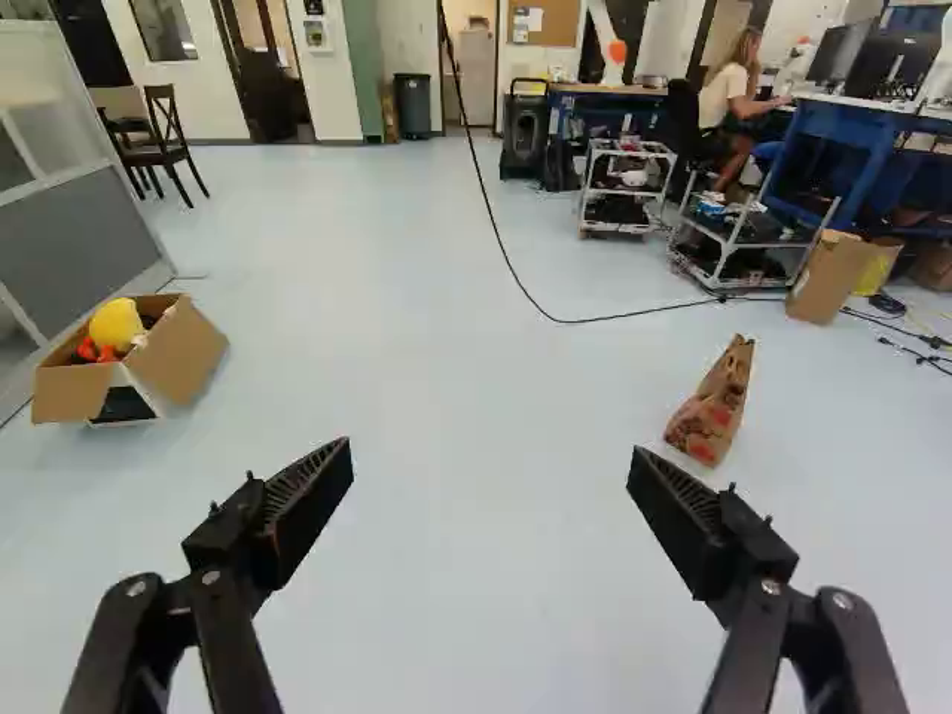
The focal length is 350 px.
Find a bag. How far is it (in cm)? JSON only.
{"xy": [713, 405], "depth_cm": 107.0}
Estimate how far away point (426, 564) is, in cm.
96.2
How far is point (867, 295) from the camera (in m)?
2.199
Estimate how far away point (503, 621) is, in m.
0.863
